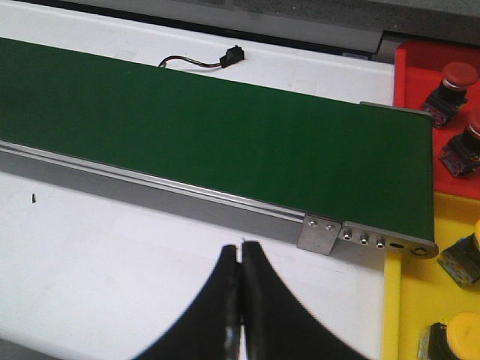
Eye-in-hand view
Sweeping your gaze down the frame from its upper edge, which would you notice first, the red button seen at (460, 74) or the yellow button seen at (463, 325)?
the red button
Dragging the yellow button seen at (463, 325) to the left in the image: away from the centre or toward the centre?
toward the centre
Is it false that the red button seen at (460, 74) is closer to the camera than the yellow button seen at (463, 325)?
yes
Which side of the image has the yellow button seen at (463, 325) in it, right or left?
right
